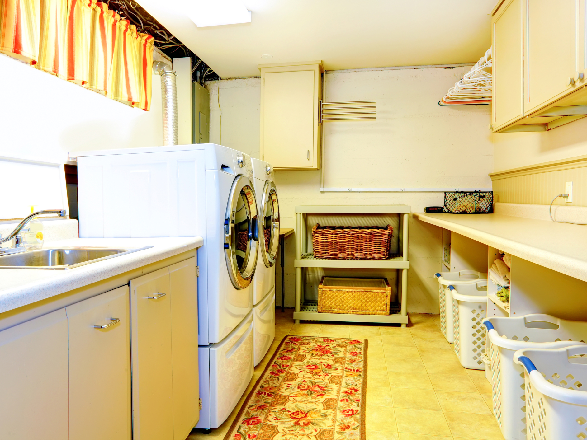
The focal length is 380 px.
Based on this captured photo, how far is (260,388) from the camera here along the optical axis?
6.87ft

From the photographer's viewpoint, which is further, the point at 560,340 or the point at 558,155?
the point at 558,155

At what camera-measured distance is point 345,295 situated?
315 cm

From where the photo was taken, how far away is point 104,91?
2.20m

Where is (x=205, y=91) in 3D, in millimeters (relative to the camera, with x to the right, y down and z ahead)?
(-865, -1277, 3712)

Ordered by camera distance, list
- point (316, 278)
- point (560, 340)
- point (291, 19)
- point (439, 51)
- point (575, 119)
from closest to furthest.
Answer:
point (560, 340) → point (575, 119) → point (291, 19) → point (439, 51) → point (316, 278)

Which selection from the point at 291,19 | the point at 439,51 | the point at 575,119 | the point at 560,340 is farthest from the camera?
the point at 439,51

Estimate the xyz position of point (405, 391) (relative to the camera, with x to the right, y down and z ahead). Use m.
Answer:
(0.62, 0.95, 2.07)

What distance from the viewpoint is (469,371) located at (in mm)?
2305

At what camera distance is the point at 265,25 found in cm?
260

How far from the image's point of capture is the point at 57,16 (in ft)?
5.99

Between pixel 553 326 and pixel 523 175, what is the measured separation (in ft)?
4.40

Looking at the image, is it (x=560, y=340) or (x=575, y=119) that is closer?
(x=560, y=340)

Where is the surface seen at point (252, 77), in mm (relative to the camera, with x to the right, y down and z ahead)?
(-404, -1413, 3722)

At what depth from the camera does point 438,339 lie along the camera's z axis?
2.84 metres

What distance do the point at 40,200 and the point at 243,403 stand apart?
1.41 metres

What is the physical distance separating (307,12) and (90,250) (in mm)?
1968

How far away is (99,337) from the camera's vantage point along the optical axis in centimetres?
101

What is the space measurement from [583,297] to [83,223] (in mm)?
2357

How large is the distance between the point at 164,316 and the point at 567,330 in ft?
5.52

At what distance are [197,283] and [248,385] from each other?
0.82m

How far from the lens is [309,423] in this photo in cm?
176

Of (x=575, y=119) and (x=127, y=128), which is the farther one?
(x=127, y=128)
